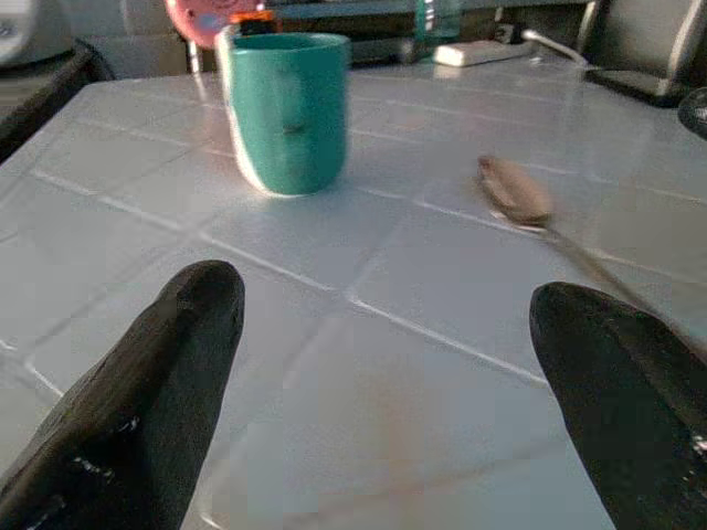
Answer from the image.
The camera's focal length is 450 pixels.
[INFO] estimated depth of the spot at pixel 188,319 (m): 0.07
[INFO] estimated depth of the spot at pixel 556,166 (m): 0.34
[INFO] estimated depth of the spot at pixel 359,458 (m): 0.15
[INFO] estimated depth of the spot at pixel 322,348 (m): 0.19
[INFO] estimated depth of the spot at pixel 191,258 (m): 0.25
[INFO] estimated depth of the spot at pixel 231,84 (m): 0.25
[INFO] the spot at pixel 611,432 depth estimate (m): 0.07
